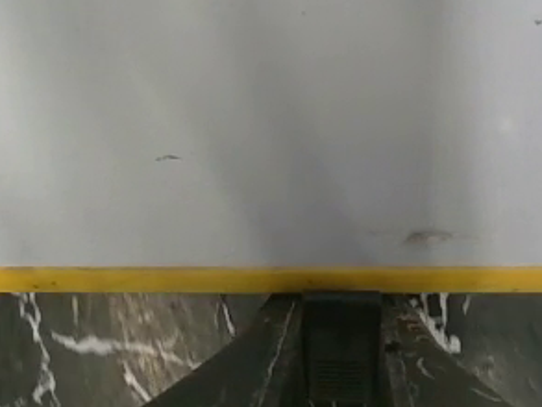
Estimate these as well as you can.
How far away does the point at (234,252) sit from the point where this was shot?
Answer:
Approximately 128 mm.
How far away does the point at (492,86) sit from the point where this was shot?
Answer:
Approximately 110 mm.
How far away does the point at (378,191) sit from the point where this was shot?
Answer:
Approximately 120 mm.
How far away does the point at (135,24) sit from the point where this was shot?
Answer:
Approximately 113 mm.
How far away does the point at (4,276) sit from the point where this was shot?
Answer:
Approximately 134 mm.
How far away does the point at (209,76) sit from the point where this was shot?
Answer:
Approximately 114 mm.
